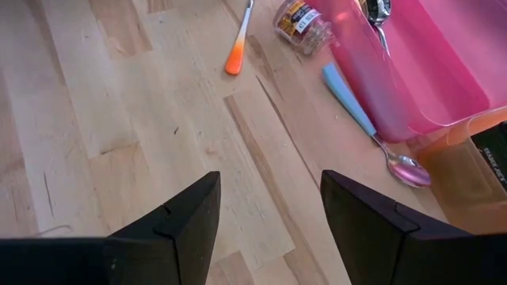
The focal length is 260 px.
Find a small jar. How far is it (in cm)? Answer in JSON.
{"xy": [299, 24], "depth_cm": 26.3}
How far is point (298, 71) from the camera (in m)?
0.285
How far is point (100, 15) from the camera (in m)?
0.276
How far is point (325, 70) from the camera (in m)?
0.271
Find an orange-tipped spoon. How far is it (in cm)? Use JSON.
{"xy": [234, 60], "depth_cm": 27.4}
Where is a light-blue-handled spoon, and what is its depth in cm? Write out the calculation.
Location: (407, 170)
Opposite edges: (323, 73), (422, 187)
Size in pixels = √((422 - 323)² + (187 - 73)²) = 151 px
Physical size ≈ 14.8 cm
Depth = focal length × physical size / size in pixels = 260 × 14.8 / 151 = 25.5 cm
